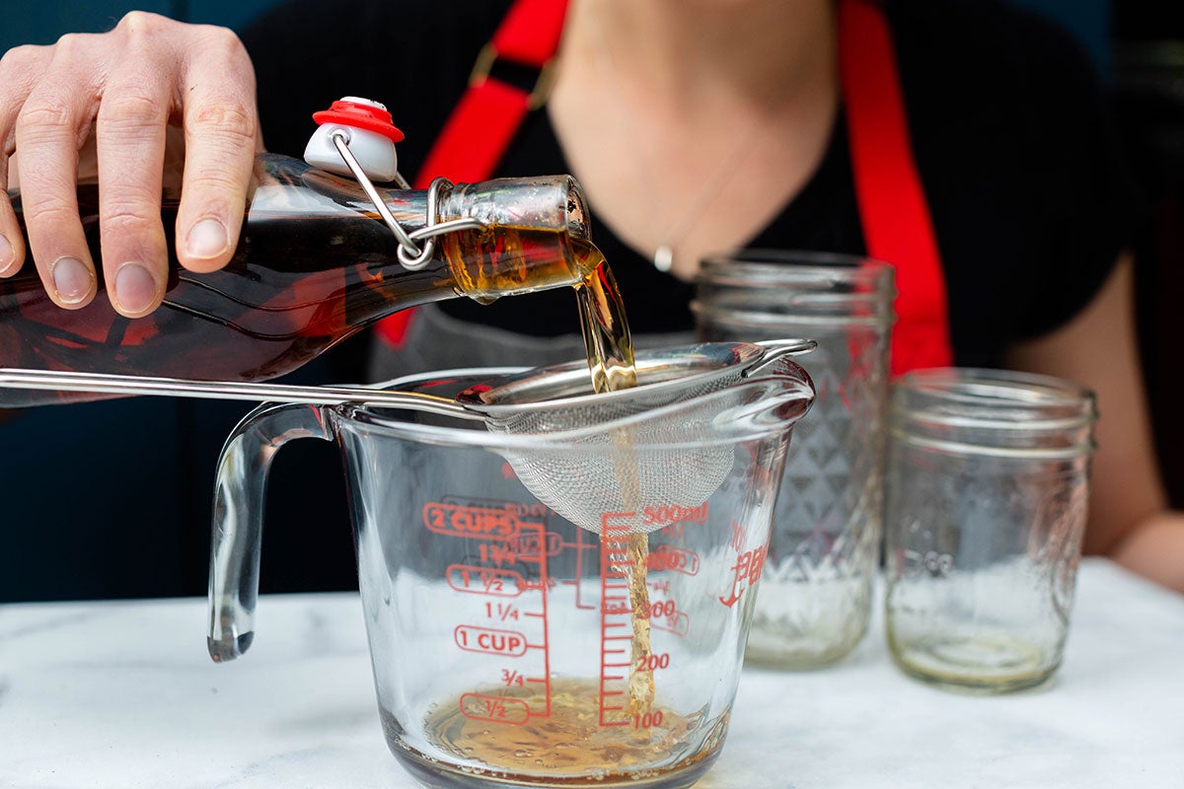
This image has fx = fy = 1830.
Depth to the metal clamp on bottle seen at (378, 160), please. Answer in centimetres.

The metal clamp on bottle seen at (378, 160) appears at a camera distance of 50.1 centimetres.

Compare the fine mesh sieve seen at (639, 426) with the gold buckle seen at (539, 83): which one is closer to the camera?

Looking at the fine mesh sieve seen at (639, 426) and the gold buckle seen at (539, 83), the camera sits closer to the fine mesh sieve.

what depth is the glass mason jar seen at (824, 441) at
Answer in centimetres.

From the lens, the glass mason jar seen at (824, 441) is about 60.6 centimetres away.

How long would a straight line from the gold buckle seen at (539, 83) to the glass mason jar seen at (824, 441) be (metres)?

From the gold buckle seen at (539, 83) to the glass mason jar seen at (824, 441) it is 0.311 metres.

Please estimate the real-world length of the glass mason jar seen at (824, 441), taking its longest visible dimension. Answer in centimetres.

Along its longest axis, the glass mason jar seen at (824, 441) measures 13.4 centimetres.

